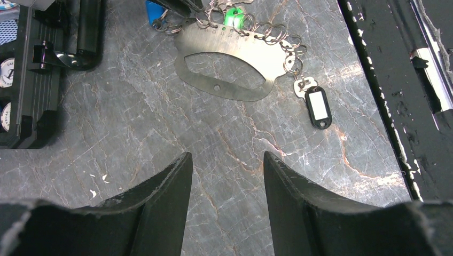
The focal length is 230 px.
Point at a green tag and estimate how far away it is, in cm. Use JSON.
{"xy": [228, 15], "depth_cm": 27.7}
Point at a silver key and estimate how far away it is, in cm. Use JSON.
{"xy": [310, 82], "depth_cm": 25.8}
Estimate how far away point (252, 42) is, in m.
0.272
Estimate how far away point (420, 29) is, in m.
0.243
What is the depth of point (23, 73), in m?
0.253
